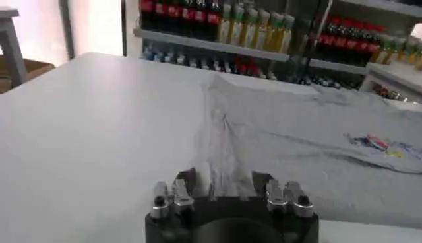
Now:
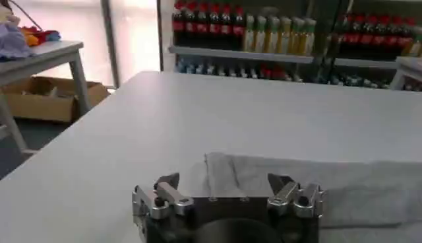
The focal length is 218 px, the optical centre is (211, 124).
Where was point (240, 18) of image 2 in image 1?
[216, 5]
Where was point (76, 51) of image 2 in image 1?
[6, 19]
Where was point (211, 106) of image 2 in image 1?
[176, 104]
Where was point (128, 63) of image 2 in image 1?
[87, 45]
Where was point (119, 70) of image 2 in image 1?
[76, 54]
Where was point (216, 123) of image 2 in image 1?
[182, 129]
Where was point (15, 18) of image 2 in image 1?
out of view
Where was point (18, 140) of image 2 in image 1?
out of view
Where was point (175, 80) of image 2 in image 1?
[133, 67]
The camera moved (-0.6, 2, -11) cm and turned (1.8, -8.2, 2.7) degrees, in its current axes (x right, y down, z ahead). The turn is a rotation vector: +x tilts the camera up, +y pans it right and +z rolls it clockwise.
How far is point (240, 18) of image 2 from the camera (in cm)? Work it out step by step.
Match in image 1: (216, 5)
Lens distortion: small
Without the rotation = (216, 5) rotated by (-1.8, 8.2, -2.7) degrees = (242, 12)
Disparity in y = 12 − 18 = -6 px, too small to triangulate
Depth by eye ≈ 127.5 cm
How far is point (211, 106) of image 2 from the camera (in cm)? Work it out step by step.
Match in image 1: (176, 104)
Lens distortion: small
Without the rotation = (176, 104) rotated by (-1.8, 8.2, -2.7) degrees = (207, 112)
Disparity in y = 112 − 106 = 6 px, too small to triangulate
Depth by eye ≈ 48.2 cm
